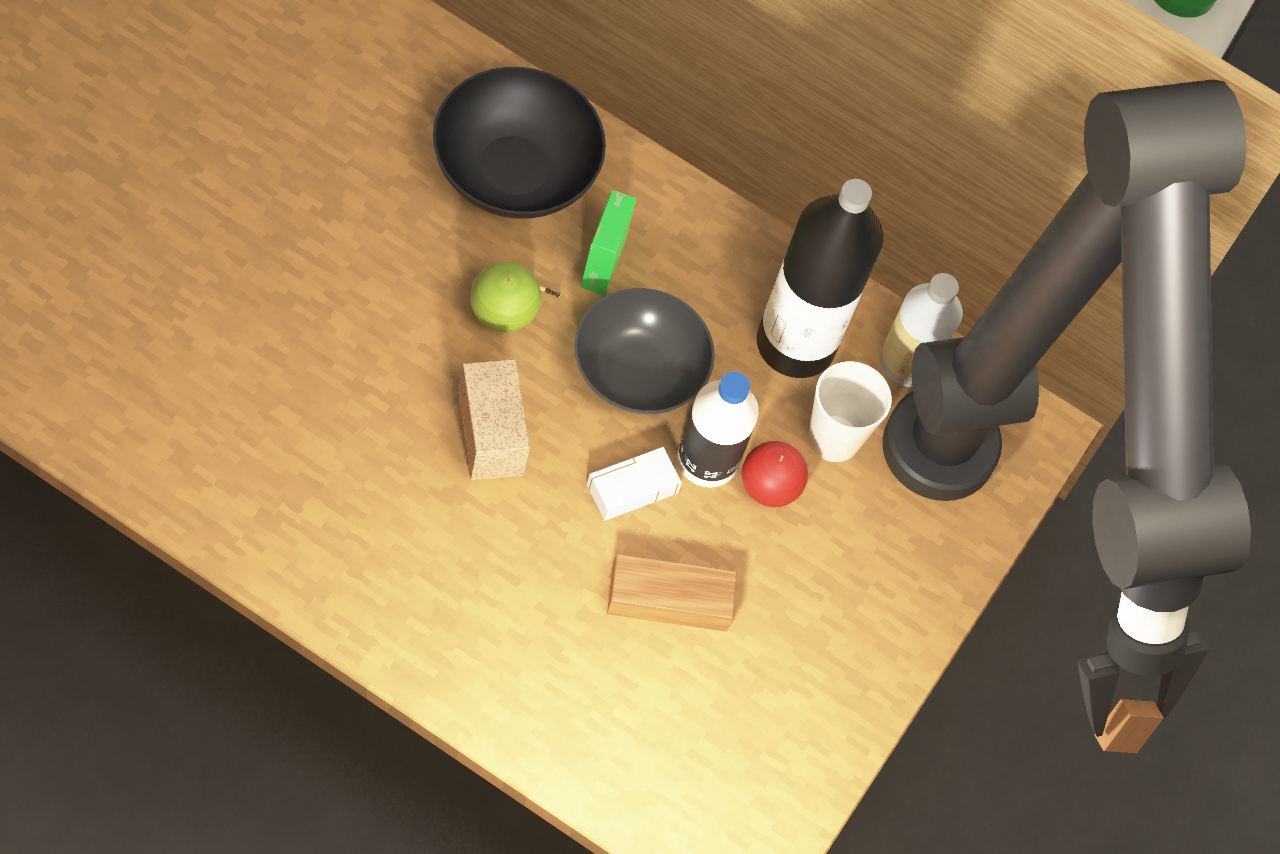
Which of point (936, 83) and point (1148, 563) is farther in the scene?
point (936, 83)

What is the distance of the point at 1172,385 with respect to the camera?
2.241m

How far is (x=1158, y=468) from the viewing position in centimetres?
225.7

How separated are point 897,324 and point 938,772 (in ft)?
2.905

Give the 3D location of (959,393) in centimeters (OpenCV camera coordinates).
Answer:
(31.8, -3.3, 270.8)

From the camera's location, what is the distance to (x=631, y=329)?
290.2cm

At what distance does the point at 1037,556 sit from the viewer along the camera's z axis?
145.68 inches

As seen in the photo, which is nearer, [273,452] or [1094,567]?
[273,452]

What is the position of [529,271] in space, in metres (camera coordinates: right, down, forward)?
(-0.116, -0.164, 2.863)

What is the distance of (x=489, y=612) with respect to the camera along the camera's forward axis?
2.744 m

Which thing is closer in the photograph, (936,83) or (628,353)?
(628,353)

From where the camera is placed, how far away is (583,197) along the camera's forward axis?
9.770 ft

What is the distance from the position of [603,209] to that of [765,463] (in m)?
0.370

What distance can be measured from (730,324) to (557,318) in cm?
18.8

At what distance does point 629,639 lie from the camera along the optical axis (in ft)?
9.030

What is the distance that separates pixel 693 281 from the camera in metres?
2.950

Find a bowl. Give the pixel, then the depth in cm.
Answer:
(644,351), 289.8 cm

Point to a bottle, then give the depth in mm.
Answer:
(718, 431), 2734 mm

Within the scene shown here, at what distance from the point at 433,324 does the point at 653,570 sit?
369 millimetres
